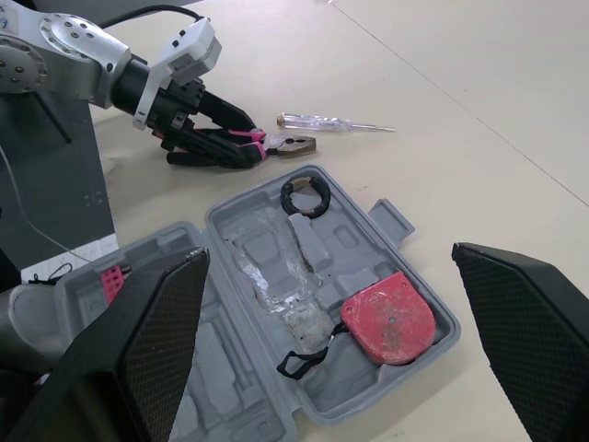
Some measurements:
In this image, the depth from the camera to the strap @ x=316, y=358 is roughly 23.6 centimetres.
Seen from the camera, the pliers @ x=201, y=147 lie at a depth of 34.1 centimetres.
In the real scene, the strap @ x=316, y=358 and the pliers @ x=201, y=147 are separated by 21.7 centimetres, point to point.
